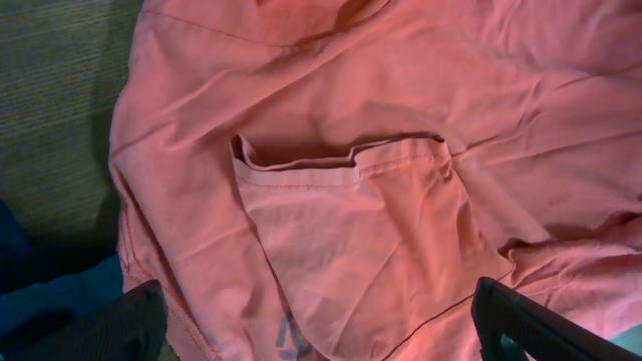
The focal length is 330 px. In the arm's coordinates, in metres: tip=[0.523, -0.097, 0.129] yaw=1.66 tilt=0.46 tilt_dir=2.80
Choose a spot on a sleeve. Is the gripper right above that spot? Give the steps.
Sleeve: pixel (341, 232)
Where the gripper would land: (281, 221)
Error right in the picture ≈ 0.044 m
Error up in the picture ≈ -0.009 m
Picture right, in the arm's axes = (cos(yaw), sin(yaw)) = (cos(1.66), sin(1.66)) = (-0.089, 0.996)
Picture up, in the arm's axes = (-sin(yaw), cos(yaw)) = (-0.996, -0.089)
Move = error right × picture right + error up × picture up = 0.044 × (-0.089, 0.996) + (-0.009) × (-0.996, -0.089) = (0.005, 0.045) m
Target = tip + move = (0.523, -0.097) + (0.005, 0.045) = (0.528, -0.052) m
Length of the move = √(0.005² + 0.045²) = 0.045 m
Lined up (within 0.02 m)? 0.045 ≥ 0.02, so no
